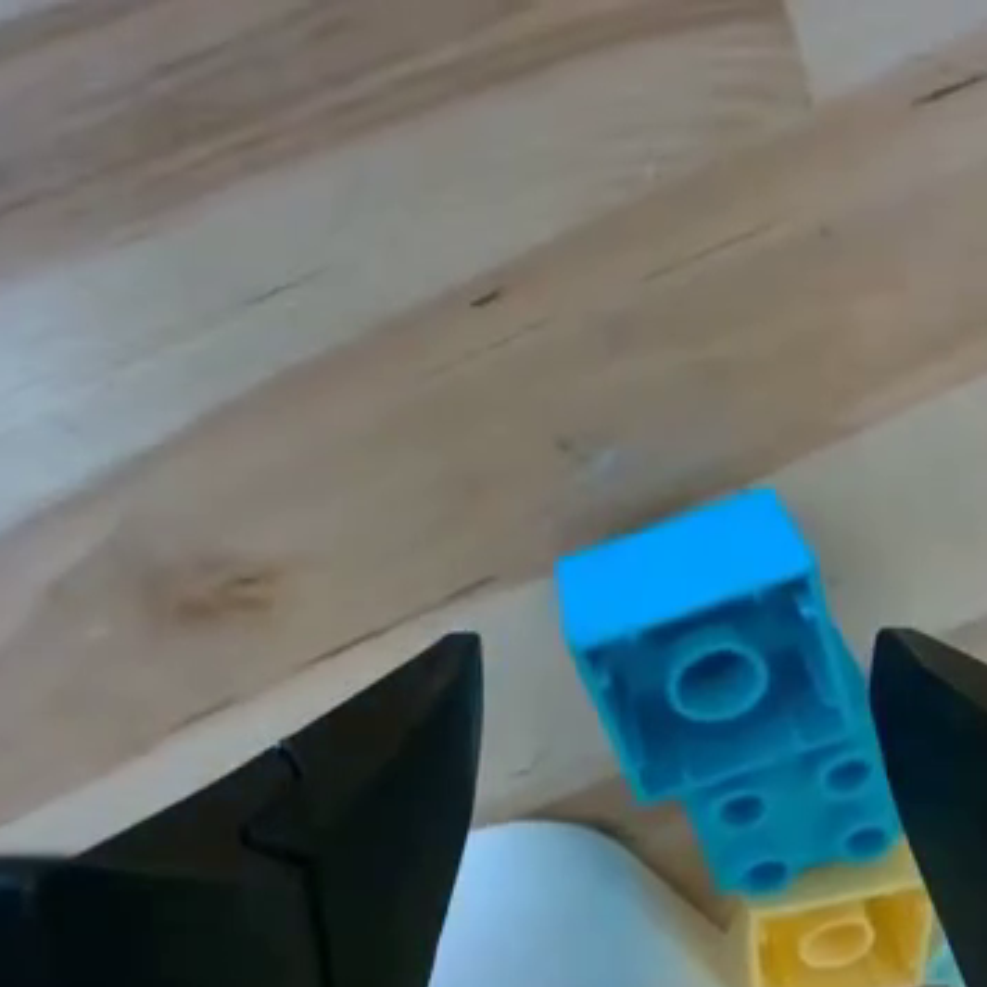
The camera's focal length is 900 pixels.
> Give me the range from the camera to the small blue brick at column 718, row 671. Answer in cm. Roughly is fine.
12 cm
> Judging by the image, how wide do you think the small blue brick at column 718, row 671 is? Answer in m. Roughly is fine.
0.03 m
